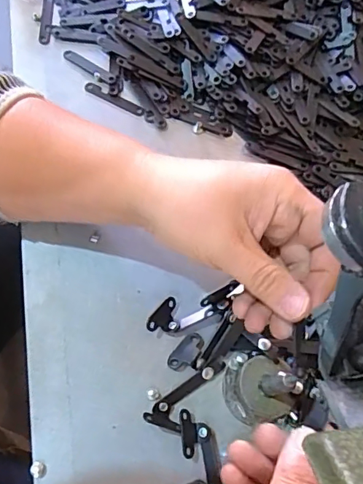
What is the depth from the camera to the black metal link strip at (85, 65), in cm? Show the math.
Opposite edges: (63, 53), (113, 82)
Physical span parallel to the image plane ≈ 4.7 cm
Span in the image = √((113 − 63)² + (82 − 53)²) = 58 px
Focal length ≈ 480 px
Distance = focal length × physical span / span in the image = 480 × 4.7 / 58 = 38.9 cm
